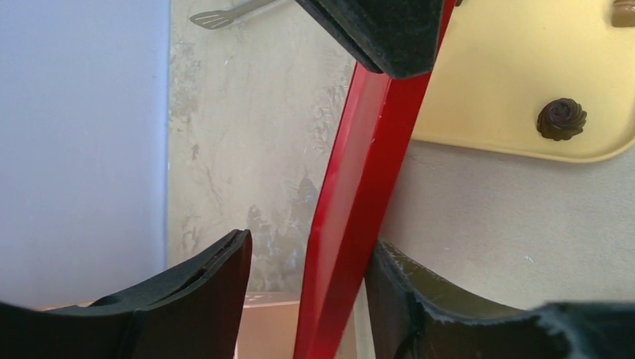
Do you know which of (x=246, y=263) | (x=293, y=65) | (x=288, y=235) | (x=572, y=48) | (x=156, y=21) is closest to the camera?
(x=246, y=263)

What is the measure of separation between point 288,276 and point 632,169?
301mm

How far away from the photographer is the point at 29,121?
42.4cm

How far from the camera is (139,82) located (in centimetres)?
55.7

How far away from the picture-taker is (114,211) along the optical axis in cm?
48.6

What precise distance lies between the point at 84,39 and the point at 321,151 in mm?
408

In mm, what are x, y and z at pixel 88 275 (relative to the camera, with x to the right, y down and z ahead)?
(-300, 126, 443)

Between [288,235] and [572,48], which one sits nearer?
[572,48]

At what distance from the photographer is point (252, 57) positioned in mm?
454

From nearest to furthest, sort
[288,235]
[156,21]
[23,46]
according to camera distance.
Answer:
[288,235], [23,46], [156,21]

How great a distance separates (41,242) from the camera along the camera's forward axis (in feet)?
1.345

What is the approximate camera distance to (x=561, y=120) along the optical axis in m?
0.227

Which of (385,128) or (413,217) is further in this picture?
(413,217)

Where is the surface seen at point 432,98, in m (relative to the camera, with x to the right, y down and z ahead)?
(0.102, -0.072, 0.298)

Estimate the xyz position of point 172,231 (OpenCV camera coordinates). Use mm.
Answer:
(-214, 77, 504)

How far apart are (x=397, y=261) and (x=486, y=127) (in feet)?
0.686

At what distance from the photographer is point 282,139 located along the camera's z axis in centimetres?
40.0

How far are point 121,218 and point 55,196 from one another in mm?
84

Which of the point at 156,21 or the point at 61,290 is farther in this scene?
the point at 156,21

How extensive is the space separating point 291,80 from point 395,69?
1.112 ft

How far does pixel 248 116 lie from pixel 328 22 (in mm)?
374

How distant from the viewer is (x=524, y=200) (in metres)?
0.248

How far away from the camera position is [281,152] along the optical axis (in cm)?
39.8
